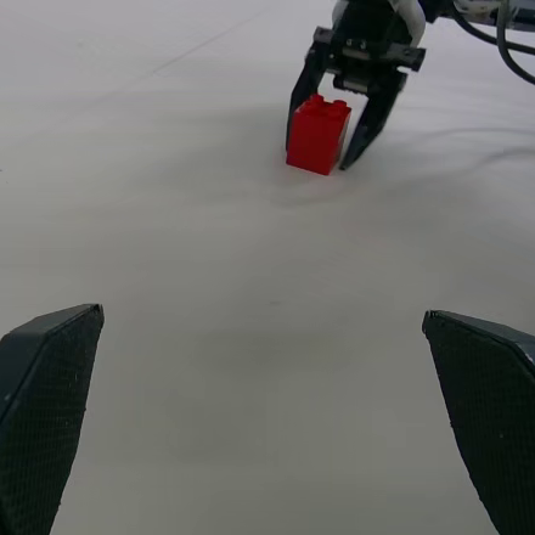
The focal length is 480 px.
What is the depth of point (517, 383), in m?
0.072
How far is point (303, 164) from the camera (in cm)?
34.1
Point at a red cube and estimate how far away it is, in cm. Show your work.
Pixel: (319, 127)
Opposite edges: (309, 171), (324, 101)
Size in pixels = sqrt((324 - 309)^2 + (171 - 101)^2) = 72 px
Physical size ≈ 4.8 cm
Depth = focal length * physical size / size in pixels = 480 * 4.8 / 72 = 32.0 cm
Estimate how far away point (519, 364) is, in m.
0.072
